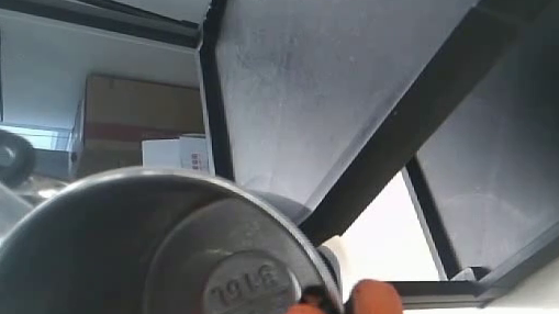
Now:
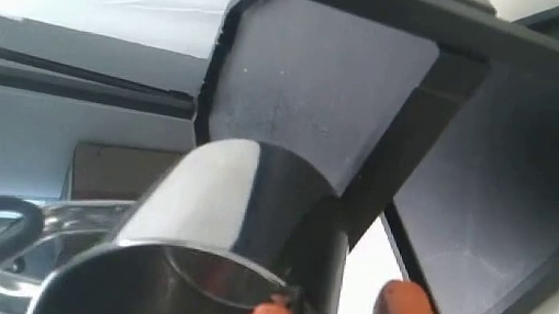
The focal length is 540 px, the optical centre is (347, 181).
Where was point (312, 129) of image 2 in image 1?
[336, 59]
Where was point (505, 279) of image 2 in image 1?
[531, 224]
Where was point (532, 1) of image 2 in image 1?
out of view
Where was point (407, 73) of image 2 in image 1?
out of view
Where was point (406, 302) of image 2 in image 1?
on the gripper
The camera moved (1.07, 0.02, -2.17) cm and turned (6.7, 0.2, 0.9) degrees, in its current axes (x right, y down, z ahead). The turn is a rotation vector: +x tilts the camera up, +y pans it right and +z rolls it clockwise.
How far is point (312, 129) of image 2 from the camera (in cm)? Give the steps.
Same point in image 1: (336, 59)
Lens distortion: small
Without the rotation = (336, 59) rotated by (-6.7, -0.2, -0.9) degrees = (333, 124)
Shift in x = 333 − 312 = 21 px
Pixels from centre = 333 − 347 = -14 px
Depth = (focal length × move right − pixels from centre × move ahead) / shift = (540 × 1.07 − (-14) × (-2.17)) / 21 = (577.8 − 30.38) / 21 = 547.42 / 21 = 26.1 cm
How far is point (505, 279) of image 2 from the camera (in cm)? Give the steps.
Same point in image 1: (531, 224)
Lens distortion: small
Without the rotation = (531, 224) rotated by (-6.7, -0.2, -0.9) degrees = (533, 285)
Shift in x = 533 − 505 = 28 px
Pixels from centre = 533 − 347 = 186 px
Depth = (focal length × move right − pixels from centre × move ahead) / shift = (540 × 1.07 − 186 × (-2.17)) / 28 = (577.8 − (-403.62)) / 28 = 981.42 / 28 = 35.1 cm
